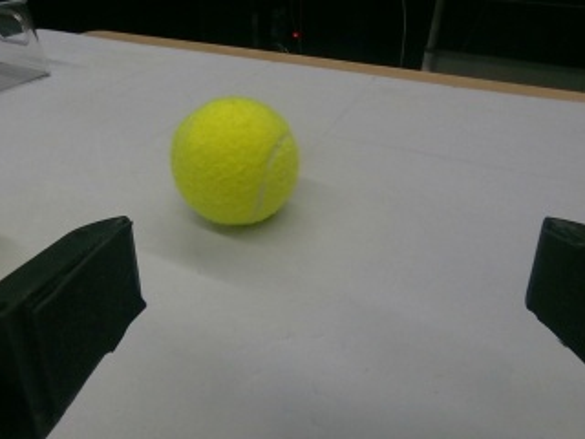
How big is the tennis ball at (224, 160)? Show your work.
Physical span ~ 6.3 cm
Opposite edges: (170, 160), (298, 160)
Apparent span = 298 - 170 = 128 px
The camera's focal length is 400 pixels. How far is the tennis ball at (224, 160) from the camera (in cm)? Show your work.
Depth = focal length * physical span / apparent span = 400 * 6.3 / 128 = 19.7 cm
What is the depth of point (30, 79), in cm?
40.4
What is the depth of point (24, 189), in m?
0.25
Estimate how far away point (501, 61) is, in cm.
133.6
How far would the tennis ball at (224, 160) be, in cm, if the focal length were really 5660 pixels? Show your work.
Depth = focal length * physical span / apparent span = 5660 * 6.3 / 128 = 278.6 cm
